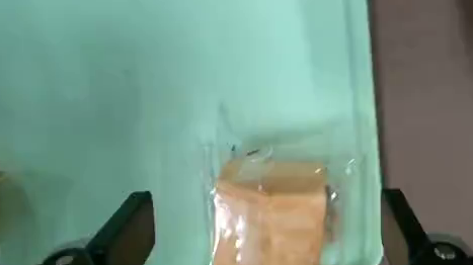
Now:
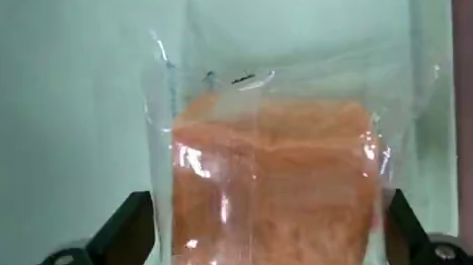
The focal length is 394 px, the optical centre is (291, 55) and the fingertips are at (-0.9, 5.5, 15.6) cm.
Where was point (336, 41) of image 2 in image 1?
[309, 126]
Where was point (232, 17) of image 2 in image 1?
[247, 113]
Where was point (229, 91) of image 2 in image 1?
[245, 161]
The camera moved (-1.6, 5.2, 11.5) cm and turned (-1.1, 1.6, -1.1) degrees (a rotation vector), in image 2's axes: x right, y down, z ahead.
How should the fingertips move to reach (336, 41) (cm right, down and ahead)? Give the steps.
Same point in image 1: (309, 126)
Lens distortion: small
With the camera's turn undone = (309, 126) rotated by (1.1, -1.6, 1.1) degrees = (297, 118)
Shift in y = 118 − 41 = 77 px
Pixels from centre = 118 − 55 = 63 px
Depth = (focal length × move down − pixels from centre × move ahead) / shift = (394 × 5.2 − 63 × 11.5) / 77 = (2048.8 − 724.5) / 77 = 1324.3 / 77 = 17.2 cm
Right of the camera = (x − centre x) × depth / focal length = (336 − 291) × 17.2 / 394 = 2.0 cm
Down from the camera = (y − centre y) × depth / focal length = (41 − 55) × 17.2 / 394 = -0.6 cm
From the fingertips = (right, down, depth) − fingertips = (2.0, -0.6, 17.2) − (-0.9, 5.5, 15.6) = (2.9, -6.1, 1.6) cm
Would closing now pinch that exact spot? no
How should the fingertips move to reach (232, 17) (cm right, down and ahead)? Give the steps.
Same point in image 1: (247, 113)
Lens distortion: small
With the camera's turn undone = (247, 113) rotated by (1.1, -1.6, 1.1) degrees = (235, 105)
Shift in y = 105 − 17 = 88 px
Pixels from centre = 105 − 55 = 50 px
Depth = (focal length × move down − pixels from centre × move ahead) / shift = (394 × 5.2 − 50 × 11.5) / 88 = (2048.8 − 575) / 88 = 1473.8 / 88 = 16.7 cm
Right of the camera = (x − centre x) × depth / focal length = (232 − 291) × 16.7 / 394 = -2.5 cm
Down from the camera = (y − centre y) × depth / focal length = (17 − 55) × 16.7 / 394 = -1.6 cm
From the fingertips = (right, down, depth) − fingertips = (-2.5, -1.6, 16.7) − (-0.9, 5.5, 15.6) = (-1.6, -7.1, 1.1) cm
Would closing now pinch that exact spot? no
